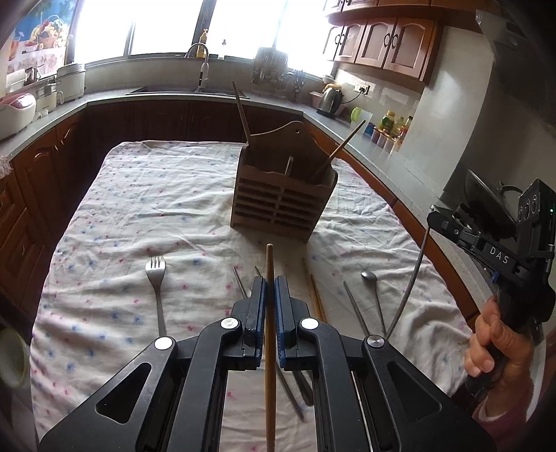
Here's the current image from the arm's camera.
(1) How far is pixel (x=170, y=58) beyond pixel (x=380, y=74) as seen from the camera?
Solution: 0.160 m.
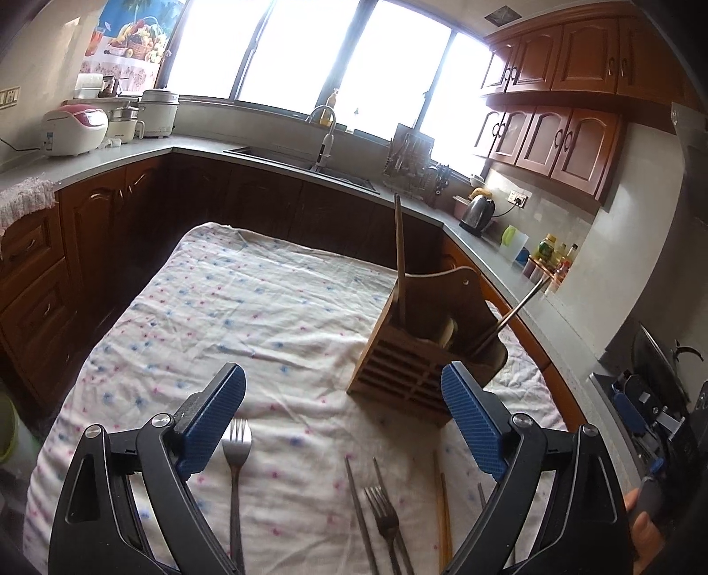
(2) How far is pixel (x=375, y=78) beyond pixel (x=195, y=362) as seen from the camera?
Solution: 1.203 m.
